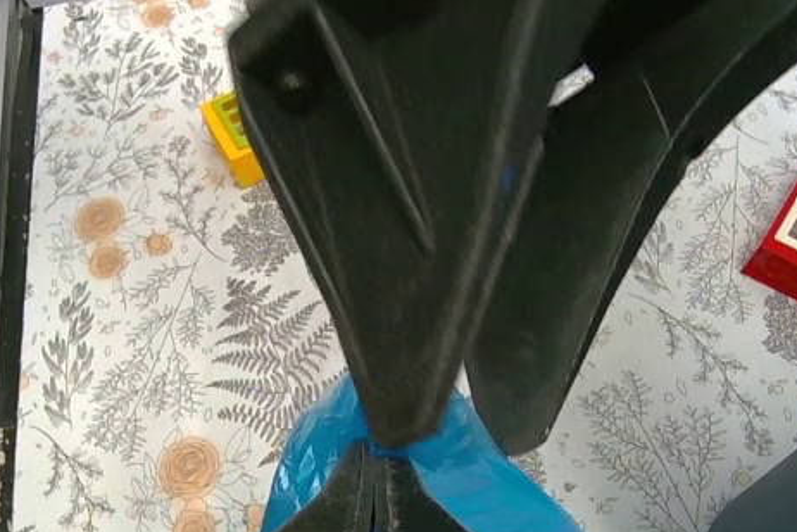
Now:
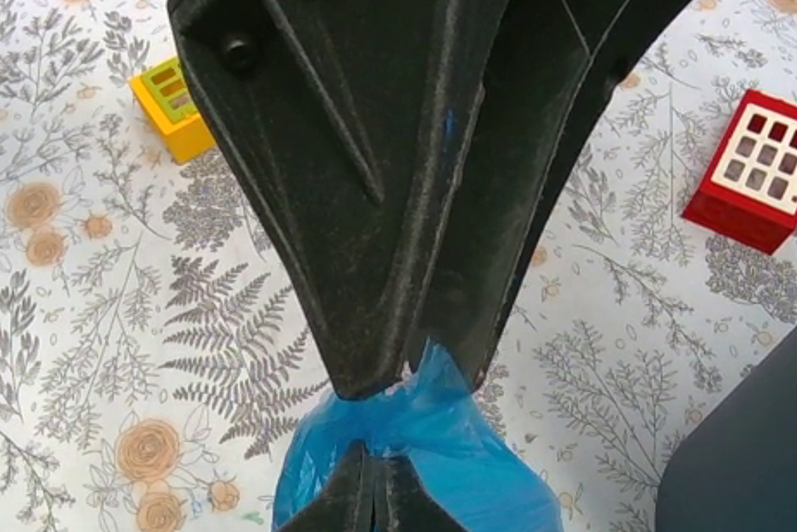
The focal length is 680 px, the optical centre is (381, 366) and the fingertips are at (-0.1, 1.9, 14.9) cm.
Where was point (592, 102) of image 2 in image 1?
[668, 178]
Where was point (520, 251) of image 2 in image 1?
[592, 316]
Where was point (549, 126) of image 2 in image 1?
[627, 202]
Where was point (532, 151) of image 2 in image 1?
[608, 223]
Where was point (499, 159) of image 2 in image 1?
[575, 230]
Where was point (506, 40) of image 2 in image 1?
[582, 113]
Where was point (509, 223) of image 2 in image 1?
[583, 291]
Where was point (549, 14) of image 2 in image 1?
[630, 95]
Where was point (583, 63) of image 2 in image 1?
[663, 144]
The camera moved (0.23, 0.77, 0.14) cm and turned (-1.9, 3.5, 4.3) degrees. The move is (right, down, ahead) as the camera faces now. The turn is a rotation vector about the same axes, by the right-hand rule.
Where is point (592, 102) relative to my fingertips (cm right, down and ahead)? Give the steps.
Match in image 1: (668, 178)
Lens distortion: small
With the camera's turn undone = (668, 178) rotated by (1.9, -3.5, -4.3) degrees = (608, 139)
Shift in y = 139 − 102 = 37 px
Pixels from centre = 139 − 366 = -227 px
Depth = (focal length × move down − pixels from centre × move ahead) ÷ shift = (680 × 0.77 − (-227) × 0.14) ÷ 37 = (523.6 − (-31.78)) ÷ 37 = 555.38 ÷ 37 = 15.0 cm
Right of the camera = (x − centre x) × depth ÷ focal length = (592 − 381) × 15.0 ÷ 680 = 4.7 cm
Down from the camera = (y − centre y) × depth ÷ focal length = (102 − 366) × 15.0 ÷ 680 = -5.8 cm
From the fingertips = (right, down, depth) − fingertips = (4.7, -5.8, 15.0) − (-0.1, 1.9, 14.9) = (4.8, -7.7, 0.1) cm
Between the fingers? no
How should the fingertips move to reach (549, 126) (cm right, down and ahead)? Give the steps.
Match in image 1: (627, 202)
Lens distortion: small
With the camera's turn undone = (627, 202) rotated by (1.9, -3.5, -4.3) degrees = (569, 165)
Shift in y = 165 − 126 = 39 px
Pixels from centre = 165 − 366 = -201 px
Depth = (focal length × move down − pixels from centre × move ahead) ÷ shift = (680 × 0.77 − (-201) × 0.14) ÷ 39 = (523.6 − (-28.14)) ÷ 39 = 551.74 ÷ 39 = 14.1 cm
Right of the camera = (x − centre x) × depth ÷ focal length = (549 − 381) × 14.1 ÷ 680 = 3.5 cm
Down from the camera = (y − centre y) × depth ÷ focal length = (126 − 366) × 14.1 ÷ 680 = -5.0 cm
From the fingertips = (right, down, depth) − fingertips = (3.5, -5.0, 14.1) − (-0.1, 1.9, 14.9) = (3.6, -6.9, -0.8) cm
Between the fingers? no
